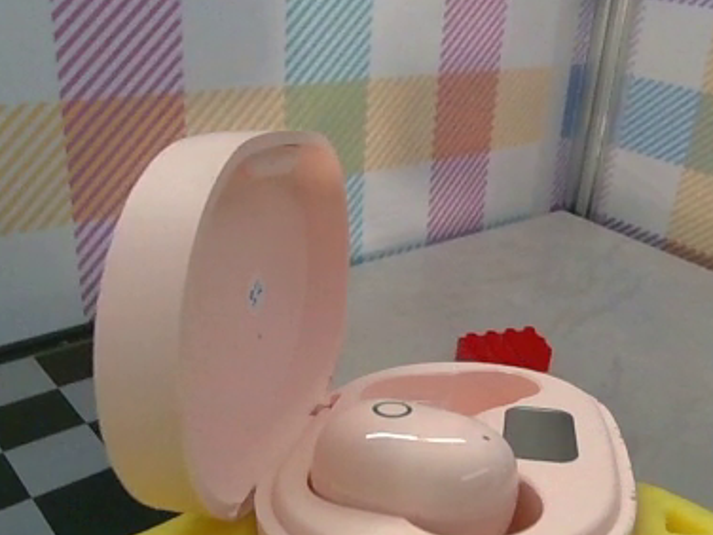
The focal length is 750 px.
how far away is point x=687, y=351 from the camera in this shot
[cm] Roughly is fine. Reply in plain English. Answer: About 58 cm from the camera.
What's the difference between how far point x=387, y=84 is and how far point x=226, y=395 is from the camera in cm? Roughly is fine. Reply in plain English. Answer: By about 61 cm.
which one closer to camera, point x=507, y=167 or point x=425, y=461? Reply in plain English. Answer: Pretty sure it's point x=425, y=461.
how far point x=275, y=441 from point x=507, y=167
[cm] Roughly is fine. Reply in plain English. Answer: Roughly 79 cm.
